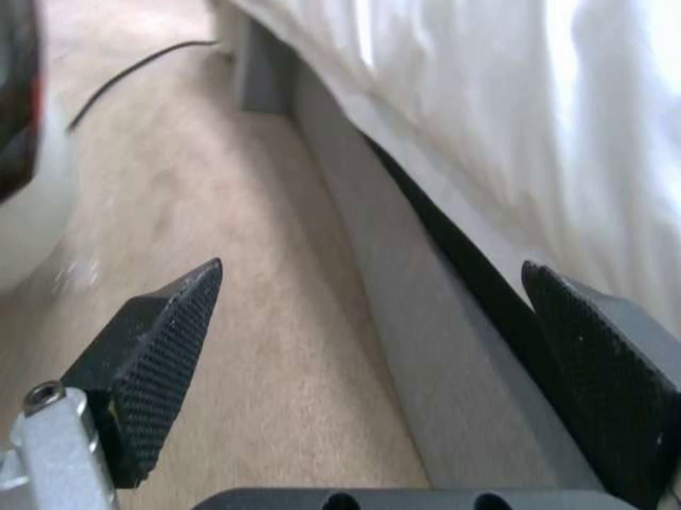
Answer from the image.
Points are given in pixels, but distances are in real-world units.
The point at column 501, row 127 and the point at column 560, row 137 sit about 3.5 centimeters from each other.
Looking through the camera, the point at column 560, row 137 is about 17.2 centimeters away.
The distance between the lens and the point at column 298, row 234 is 51.2 centimeters.
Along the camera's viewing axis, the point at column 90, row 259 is 37.2 centimeters out.
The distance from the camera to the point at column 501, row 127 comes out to 20.1 centimeters.
